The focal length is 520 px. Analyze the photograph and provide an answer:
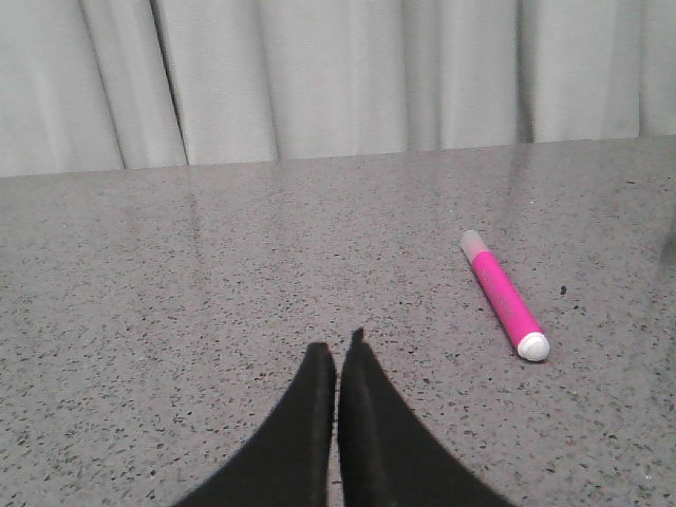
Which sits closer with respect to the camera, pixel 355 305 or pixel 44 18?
pixel 355 305

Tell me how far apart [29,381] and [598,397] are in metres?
0.272

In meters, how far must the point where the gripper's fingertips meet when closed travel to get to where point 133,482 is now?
0.134

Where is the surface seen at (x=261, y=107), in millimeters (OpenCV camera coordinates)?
(-88, -143, 595)

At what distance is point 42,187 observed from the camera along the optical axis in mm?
556

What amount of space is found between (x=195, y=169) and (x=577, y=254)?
0.409 m

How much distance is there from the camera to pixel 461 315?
298 mm

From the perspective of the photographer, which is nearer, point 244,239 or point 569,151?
point 244,239

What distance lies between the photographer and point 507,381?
0.245 meters

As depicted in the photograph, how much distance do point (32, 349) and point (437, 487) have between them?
290 millimetres

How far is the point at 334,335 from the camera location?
285 millimetres

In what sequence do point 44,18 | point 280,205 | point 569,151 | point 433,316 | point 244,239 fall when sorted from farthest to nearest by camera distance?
point 569,151 > point 44,18 > point 280,205 > point 244,239 > point 433,316

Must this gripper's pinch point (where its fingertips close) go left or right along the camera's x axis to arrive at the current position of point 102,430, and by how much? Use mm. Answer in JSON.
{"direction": "left", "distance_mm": 103}

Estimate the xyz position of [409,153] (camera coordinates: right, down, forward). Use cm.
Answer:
(8.4, -9.4, 61.9)

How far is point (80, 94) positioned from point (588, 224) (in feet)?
1.694

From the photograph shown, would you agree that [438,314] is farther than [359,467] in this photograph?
Yes

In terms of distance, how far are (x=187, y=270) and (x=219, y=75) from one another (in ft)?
0.941

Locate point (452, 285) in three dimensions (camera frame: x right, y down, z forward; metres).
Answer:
(0.072, 0.034, 0.329)

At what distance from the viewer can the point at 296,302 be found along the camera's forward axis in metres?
0.319

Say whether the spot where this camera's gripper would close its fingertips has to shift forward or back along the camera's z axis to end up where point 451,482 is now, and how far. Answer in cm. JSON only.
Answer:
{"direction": "back", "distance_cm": 5.0}

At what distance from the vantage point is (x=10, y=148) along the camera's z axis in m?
0.581

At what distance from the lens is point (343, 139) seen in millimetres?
644

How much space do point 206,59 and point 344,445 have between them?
53.6 cm

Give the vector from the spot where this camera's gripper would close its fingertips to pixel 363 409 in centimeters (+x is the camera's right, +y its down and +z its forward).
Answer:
(0.4, -0.4, -3.2)

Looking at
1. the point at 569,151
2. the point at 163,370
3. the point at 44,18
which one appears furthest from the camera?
the point at 569,151

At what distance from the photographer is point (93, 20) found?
544mm

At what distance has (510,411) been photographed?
0.228 meters
